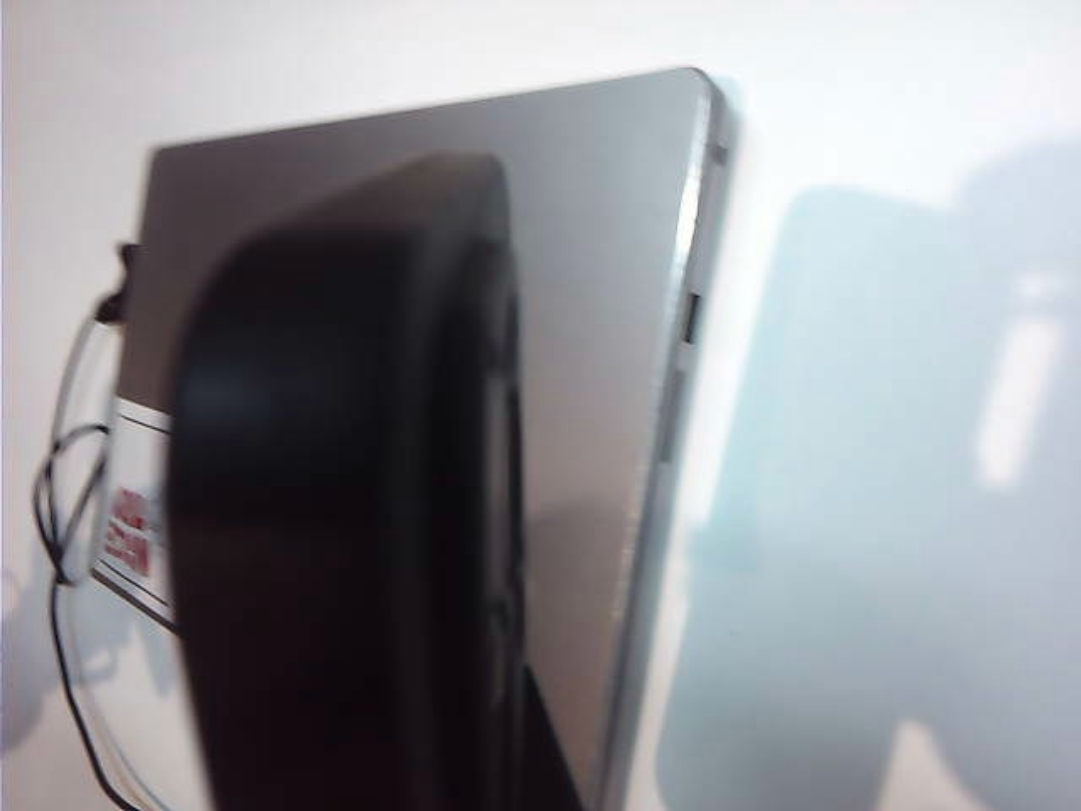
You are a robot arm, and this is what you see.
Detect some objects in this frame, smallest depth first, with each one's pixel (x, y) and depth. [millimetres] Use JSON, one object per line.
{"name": "silver laptop", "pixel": [615, 186], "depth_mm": 224}
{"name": "black cable", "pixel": [54, 538], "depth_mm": 506}

